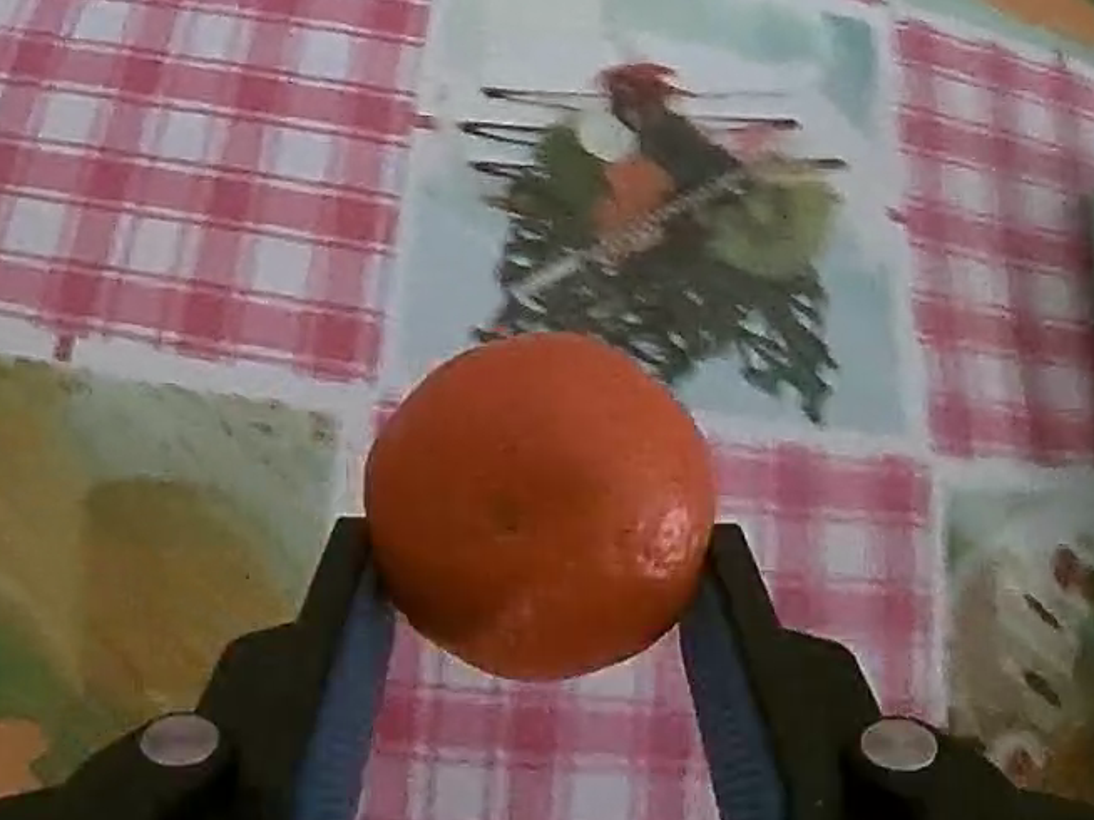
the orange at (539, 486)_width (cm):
4
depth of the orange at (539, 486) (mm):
98
